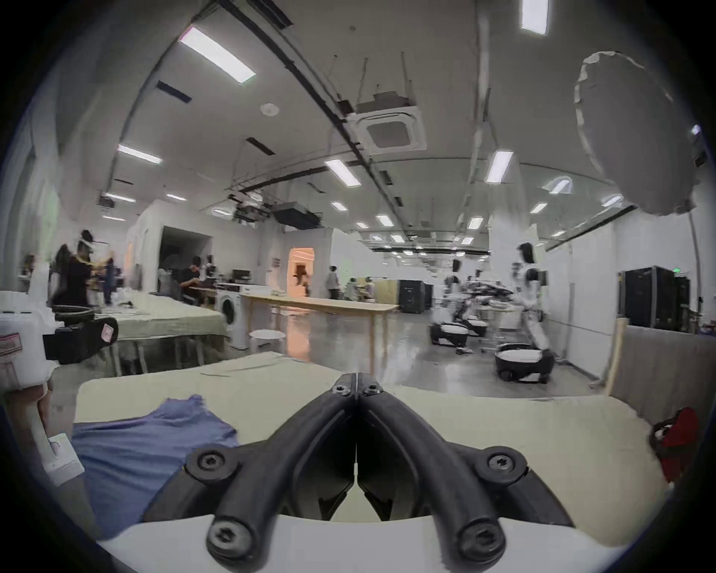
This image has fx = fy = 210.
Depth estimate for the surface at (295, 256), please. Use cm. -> Its depth is about 788.8 cm.
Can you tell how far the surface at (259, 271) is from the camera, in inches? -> The depth is 300.2 in.
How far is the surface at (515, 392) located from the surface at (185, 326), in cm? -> Close to 304.5 cm.
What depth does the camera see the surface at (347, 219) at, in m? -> Roughly 8.771 m.
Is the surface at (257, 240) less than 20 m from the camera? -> yes
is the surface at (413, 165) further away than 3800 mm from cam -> yes
